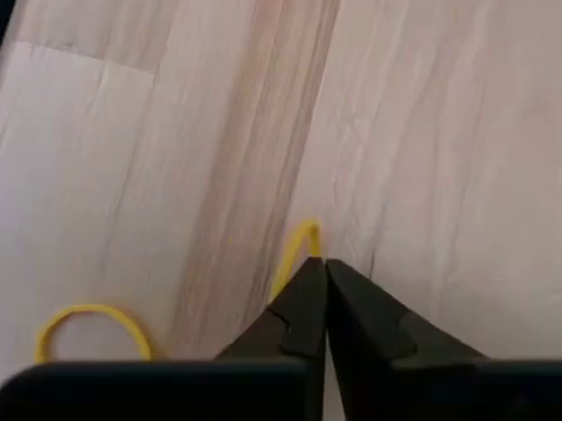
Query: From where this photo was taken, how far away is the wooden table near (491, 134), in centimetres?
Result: approx. 11.1 cm
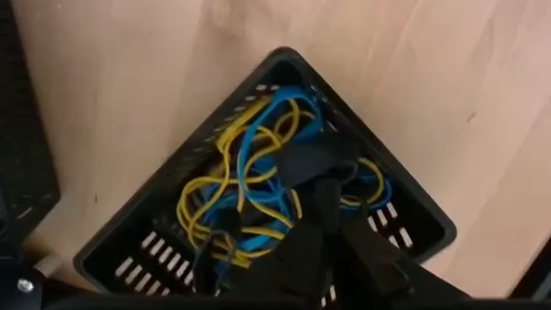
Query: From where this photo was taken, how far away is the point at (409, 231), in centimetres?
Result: approx. 16.8 cm
